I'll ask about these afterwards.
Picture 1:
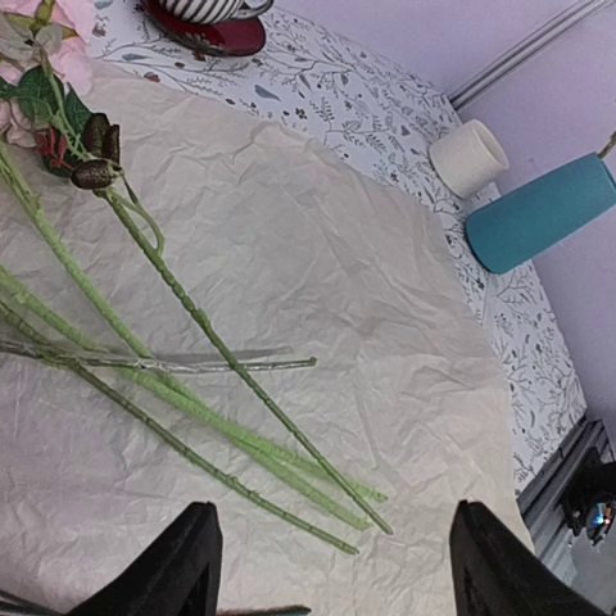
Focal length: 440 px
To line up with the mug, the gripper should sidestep left.
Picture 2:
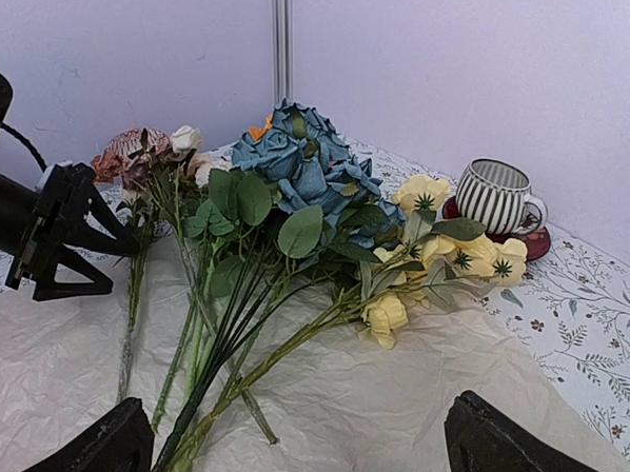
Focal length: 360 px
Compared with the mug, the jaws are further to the left in the image.
